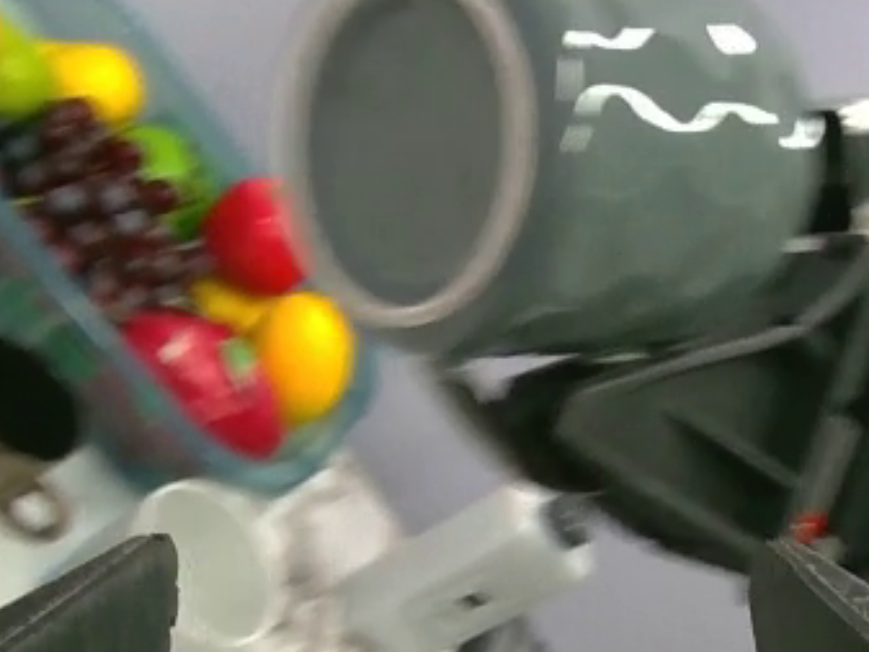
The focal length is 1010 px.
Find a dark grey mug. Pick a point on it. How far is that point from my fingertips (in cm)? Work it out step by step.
Where the fingertips would meet: pixel (461, 560), depth ≈ 14.9 cm
Dark grey mug: pixel (545, 143), depth ≈ 17.2 cm
Ahead = object depth - fingertip depth = 17.2 - 14.9 = 2.3 cm
Right of the fingertips ≈ 1.3 cm
Down from the fingertips ≈ -6.8 cm
Distance = √(ahead² + right² + down²) = √(2.3² + 1.3² + (-6.8)²) = 7.3 cm
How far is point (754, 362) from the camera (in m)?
0.270
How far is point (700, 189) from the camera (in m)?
0.195
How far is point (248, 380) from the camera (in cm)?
58.4
